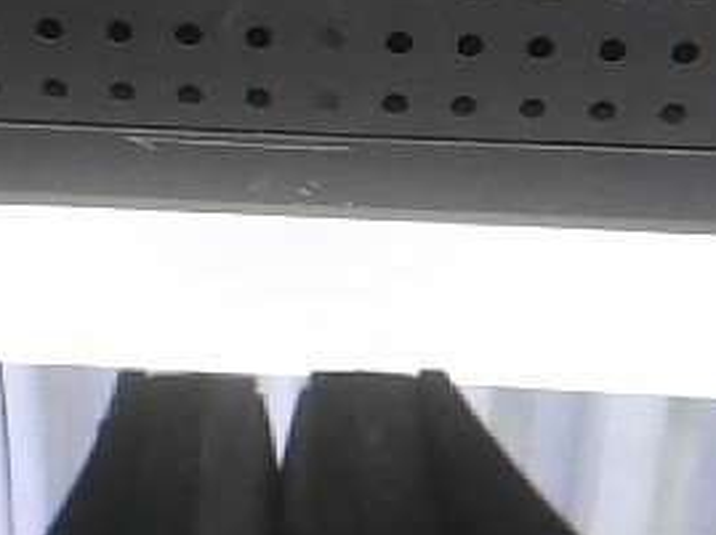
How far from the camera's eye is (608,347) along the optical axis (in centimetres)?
31.2

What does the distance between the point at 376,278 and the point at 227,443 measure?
0.214 m

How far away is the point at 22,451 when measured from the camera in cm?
124.5

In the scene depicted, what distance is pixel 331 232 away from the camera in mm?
318

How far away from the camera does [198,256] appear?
0.315m

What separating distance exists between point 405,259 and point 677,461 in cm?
102.5

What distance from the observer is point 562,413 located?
4.176 ft

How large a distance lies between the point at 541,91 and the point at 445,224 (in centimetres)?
4.2

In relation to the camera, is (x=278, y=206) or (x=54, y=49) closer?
(x=54, y=49)

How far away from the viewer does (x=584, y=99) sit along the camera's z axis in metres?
0.299

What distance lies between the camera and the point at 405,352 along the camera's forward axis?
311mm

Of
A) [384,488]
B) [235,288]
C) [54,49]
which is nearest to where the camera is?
[384,488]

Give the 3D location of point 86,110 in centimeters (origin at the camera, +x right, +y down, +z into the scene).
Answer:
(-6.3, -3.6, 30.1)

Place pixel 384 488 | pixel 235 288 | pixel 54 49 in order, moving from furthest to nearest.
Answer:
pixel 235 288
pixel 54 49
pixel 384 488

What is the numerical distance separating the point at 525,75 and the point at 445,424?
0.201m

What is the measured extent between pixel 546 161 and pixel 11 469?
1.045 meters

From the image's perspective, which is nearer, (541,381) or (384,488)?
(384,488)

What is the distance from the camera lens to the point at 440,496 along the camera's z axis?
0.318ft

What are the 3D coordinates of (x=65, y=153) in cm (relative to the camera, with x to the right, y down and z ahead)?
(-6.9, -2.7, 30.7)

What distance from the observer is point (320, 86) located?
0.297 m

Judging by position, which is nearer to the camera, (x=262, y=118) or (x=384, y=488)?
(x=384, y=488)

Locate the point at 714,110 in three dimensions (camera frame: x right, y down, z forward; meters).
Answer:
(0.081, -0.036, 0.301)

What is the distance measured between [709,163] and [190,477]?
23.5 centimetres
